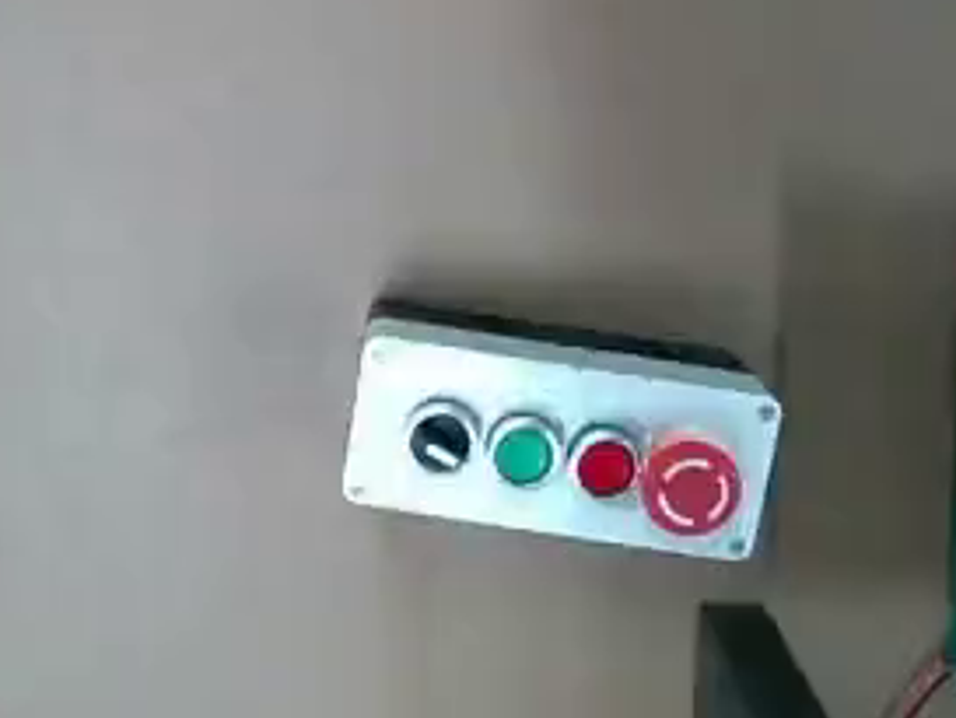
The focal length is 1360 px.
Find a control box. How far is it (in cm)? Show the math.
Location: (492, 418)
Opposite edges: (358, 400), (773, 463)
Size in pixels = √((773 - 358)² + (463 - 400)²) = 420 px
True size ≈ 17.0 cm
Distance from the camera = focal length × true size / size in pixels = 1360 × 17.0 / 420 = 55.0 cm
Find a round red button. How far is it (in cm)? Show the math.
Location: (695, 488)
Opposite edges: (693, 439), (693, 534)
Size in pixels = 534 - 439 = 95 px
True size ≈ 3.7 cm
Distance from the camera = focal length × true size / size in pixels = 1360 × 3.7 / 95 = 53.0 cm
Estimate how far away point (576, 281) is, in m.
0.61
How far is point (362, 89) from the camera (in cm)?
59.5
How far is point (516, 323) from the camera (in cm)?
60.8
